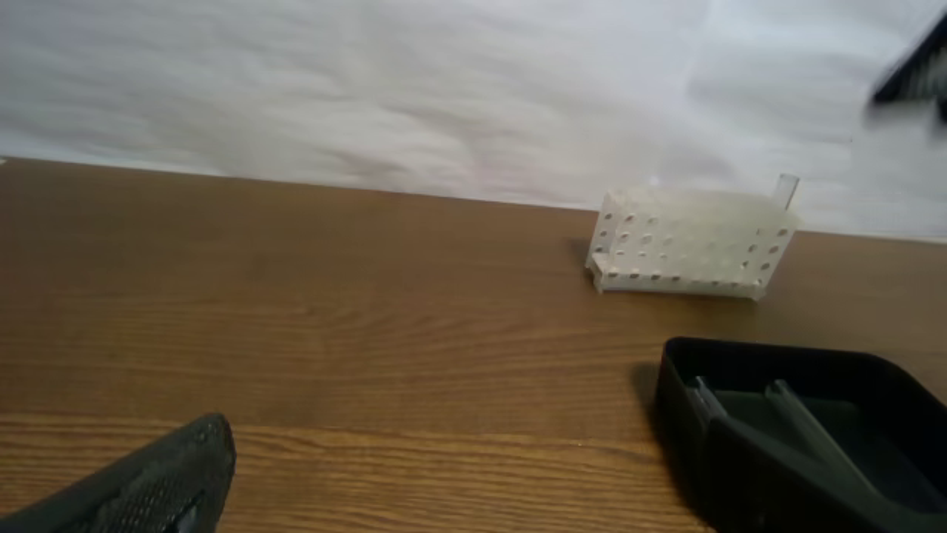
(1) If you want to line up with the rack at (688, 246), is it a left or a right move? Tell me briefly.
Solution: Aligning the TCP with the rack at (688, 246) requires a shift to the right.
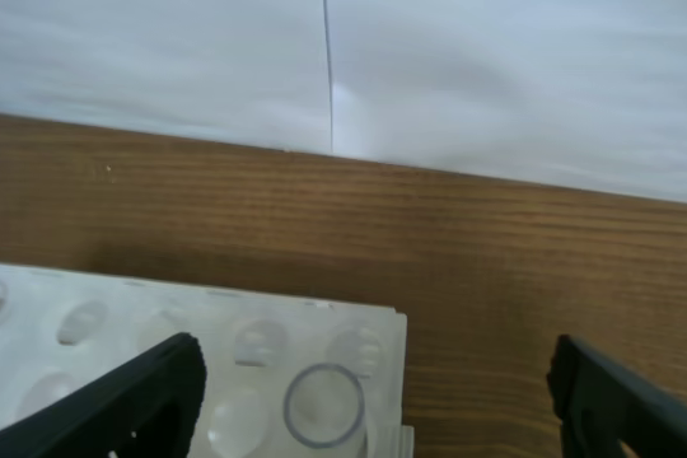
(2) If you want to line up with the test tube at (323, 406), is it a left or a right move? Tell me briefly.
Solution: Aligning the TCP with the test tube at (323, 406) requires a shift to the left.
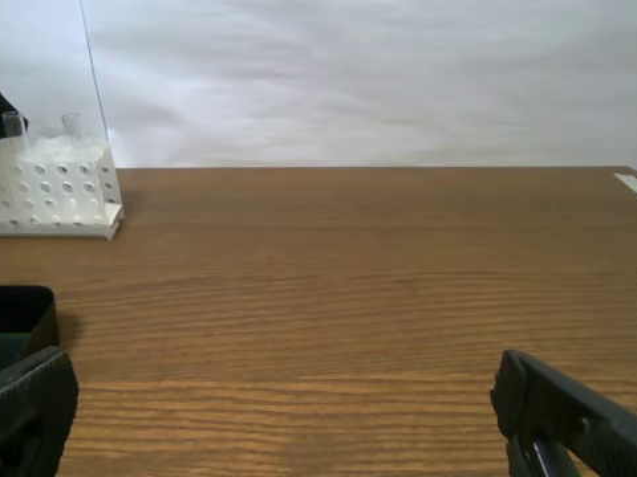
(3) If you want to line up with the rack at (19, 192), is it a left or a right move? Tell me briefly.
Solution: Aligning the TCP with the rack at (19, 192) requires a shift to the left.
